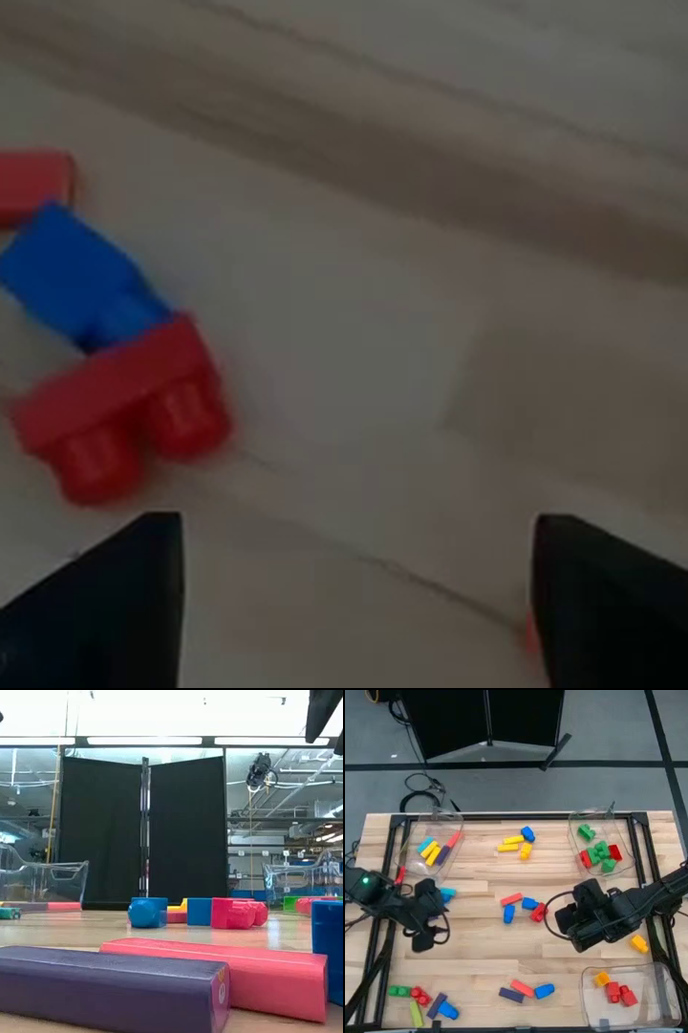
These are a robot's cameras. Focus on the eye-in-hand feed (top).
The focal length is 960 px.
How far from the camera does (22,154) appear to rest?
329 millimetres

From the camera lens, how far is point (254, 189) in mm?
337

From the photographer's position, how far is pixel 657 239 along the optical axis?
0.329 metres

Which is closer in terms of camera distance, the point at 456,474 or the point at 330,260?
the point at 456,474

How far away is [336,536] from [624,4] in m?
0.215

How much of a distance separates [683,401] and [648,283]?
41 mm

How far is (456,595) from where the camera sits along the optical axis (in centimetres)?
29.7

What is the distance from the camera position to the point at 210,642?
294mm

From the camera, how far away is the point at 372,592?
0.298 meters

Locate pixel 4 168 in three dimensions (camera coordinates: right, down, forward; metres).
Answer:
(-0.118, -0.060, 0.326)

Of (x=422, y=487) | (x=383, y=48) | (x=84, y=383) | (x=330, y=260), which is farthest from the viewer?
(x=383, y=48)

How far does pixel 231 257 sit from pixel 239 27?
90mm

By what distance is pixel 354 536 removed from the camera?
30.3 cm

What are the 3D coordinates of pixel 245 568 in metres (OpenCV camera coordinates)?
(-0.032, 0.072, 0.300)

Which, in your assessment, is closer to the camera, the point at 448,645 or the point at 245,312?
the point at 448,645

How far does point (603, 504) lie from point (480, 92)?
14.9cm

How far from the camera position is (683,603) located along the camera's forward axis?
0.082 m

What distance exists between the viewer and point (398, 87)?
347mm

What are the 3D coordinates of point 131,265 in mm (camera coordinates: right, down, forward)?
(-67, -24, 298)

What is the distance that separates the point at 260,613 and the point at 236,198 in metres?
0.141

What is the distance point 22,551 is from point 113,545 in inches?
9.15

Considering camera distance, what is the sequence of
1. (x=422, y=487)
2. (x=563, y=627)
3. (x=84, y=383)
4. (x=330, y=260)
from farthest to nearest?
(x=330, y=260), (x=422, y=487), (x=84, y=383), (x=563, y=627)
